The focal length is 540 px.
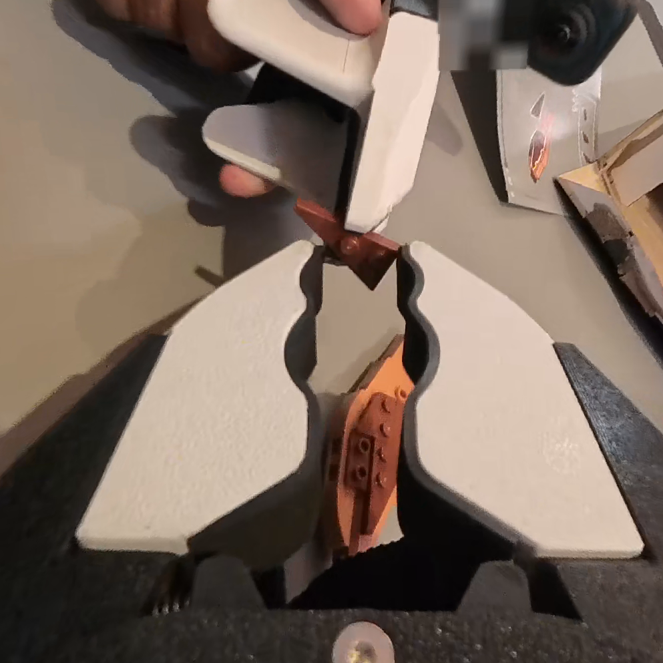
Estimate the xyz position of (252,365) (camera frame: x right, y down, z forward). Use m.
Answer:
(-0.012, 0.005, 0.090)

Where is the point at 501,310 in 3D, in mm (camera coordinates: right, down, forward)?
(33, -5, 102)

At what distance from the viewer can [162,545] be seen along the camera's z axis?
0.067m

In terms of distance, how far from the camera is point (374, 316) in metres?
0.212

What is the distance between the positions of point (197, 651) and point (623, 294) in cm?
31.8

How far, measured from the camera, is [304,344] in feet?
0.345

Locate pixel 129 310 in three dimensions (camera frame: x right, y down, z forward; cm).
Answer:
(-6.1, -0.8, 16.8)

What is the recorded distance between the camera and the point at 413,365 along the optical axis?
0.343ft

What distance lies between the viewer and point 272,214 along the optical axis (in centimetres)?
20.8

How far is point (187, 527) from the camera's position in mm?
68

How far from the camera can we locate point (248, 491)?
71mm

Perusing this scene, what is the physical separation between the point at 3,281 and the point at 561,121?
1.045ft

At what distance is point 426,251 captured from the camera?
12.0 centimetres

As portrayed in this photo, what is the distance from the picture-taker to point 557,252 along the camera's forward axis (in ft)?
0.958
